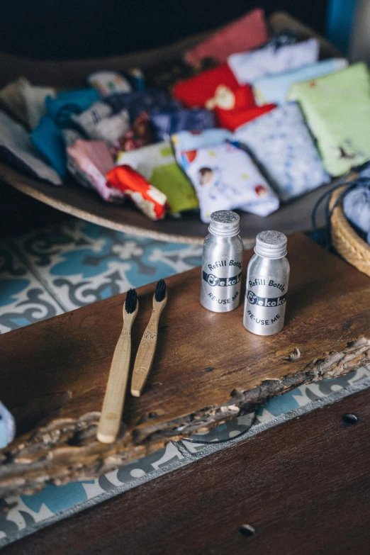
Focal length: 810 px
How long does the silver metal bottle at x=266, y=285 measure from end to end (centimeters)?
8.7

Any idea how wide the silver metal bottle at x=266, y=285 is (centimeters)?
3.4

what is distance of the red cloth at x=232, y=39 to the camera
I need it in centimeters.
116.9

Ignore everything else; how wide is the bamboo toothbrush at x=118, y=376 (centimeters)?
1.5

